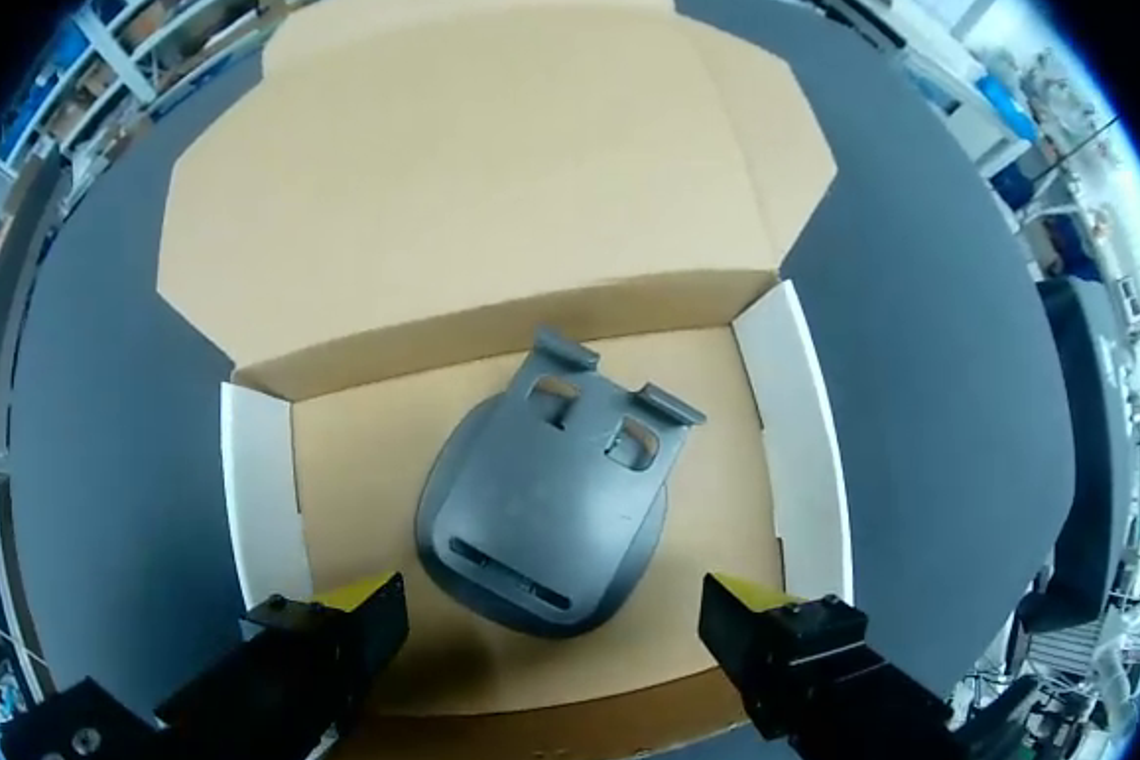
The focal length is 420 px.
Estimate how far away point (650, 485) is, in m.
0.136
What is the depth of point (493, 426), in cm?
13.8
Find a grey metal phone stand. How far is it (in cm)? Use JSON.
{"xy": [546, 499], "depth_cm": 13.4}
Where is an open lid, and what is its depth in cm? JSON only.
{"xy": [477, 150], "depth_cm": 10.9}
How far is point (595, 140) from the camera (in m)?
0.111
